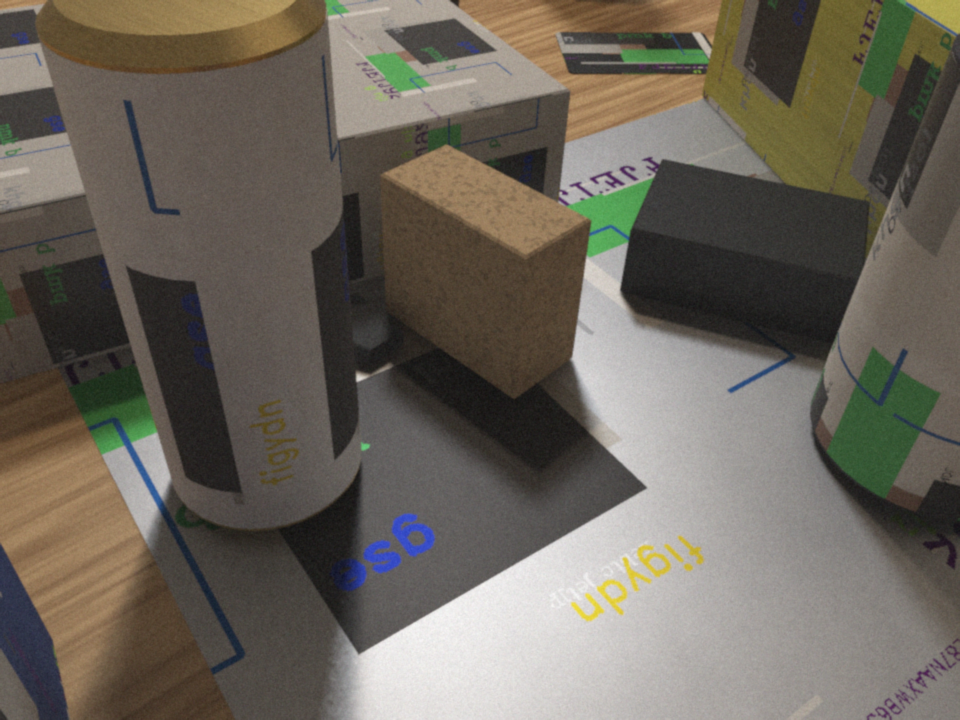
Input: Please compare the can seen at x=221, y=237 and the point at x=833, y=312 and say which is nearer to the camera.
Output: the can seen at x=221, y=237
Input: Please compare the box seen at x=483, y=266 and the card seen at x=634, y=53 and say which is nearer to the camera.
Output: the box
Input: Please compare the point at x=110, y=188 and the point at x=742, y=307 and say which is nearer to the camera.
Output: the point at x=110, y=188
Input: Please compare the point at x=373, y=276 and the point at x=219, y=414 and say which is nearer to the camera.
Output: the point at x=219, y=414
